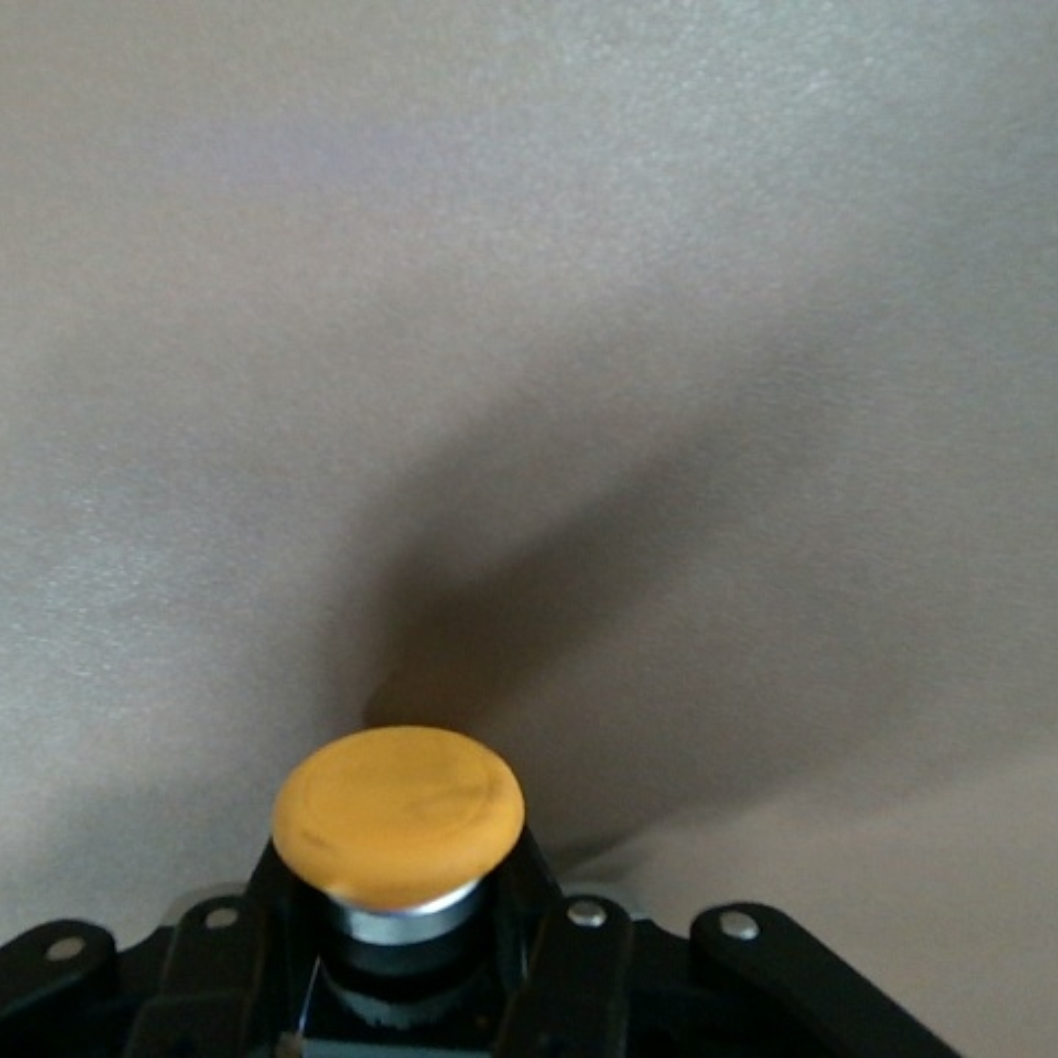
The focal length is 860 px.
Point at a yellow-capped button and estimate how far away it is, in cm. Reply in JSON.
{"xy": [393, 816], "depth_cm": 12.8}
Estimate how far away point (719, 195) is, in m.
0.124
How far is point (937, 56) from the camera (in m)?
0.116
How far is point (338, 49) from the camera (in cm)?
12.2
